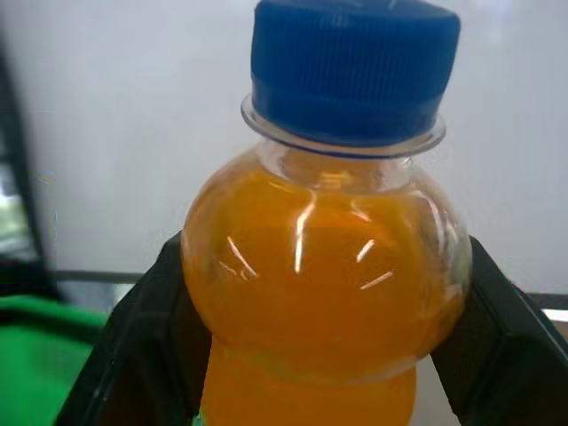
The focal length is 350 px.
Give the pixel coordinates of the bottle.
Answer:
[325,257]

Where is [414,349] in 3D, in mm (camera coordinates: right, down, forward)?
(23, 24, 62)

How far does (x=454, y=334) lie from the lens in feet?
0.23

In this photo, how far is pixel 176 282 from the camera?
0.07 meters

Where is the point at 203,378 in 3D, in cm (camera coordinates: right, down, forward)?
(-1.6, 3.3, 6.9)

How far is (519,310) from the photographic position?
65 mm

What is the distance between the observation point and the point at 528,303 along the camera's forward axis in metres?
0.07

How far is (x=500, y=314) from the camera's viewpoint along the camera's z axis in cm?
6.3

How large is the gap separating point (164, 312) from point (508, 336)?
0.06 metres

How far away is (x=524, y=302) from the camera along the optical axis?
0.222ft

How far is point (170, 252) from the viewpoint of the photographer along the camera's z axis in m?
0.07

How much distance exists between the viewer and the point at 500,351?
0.06m
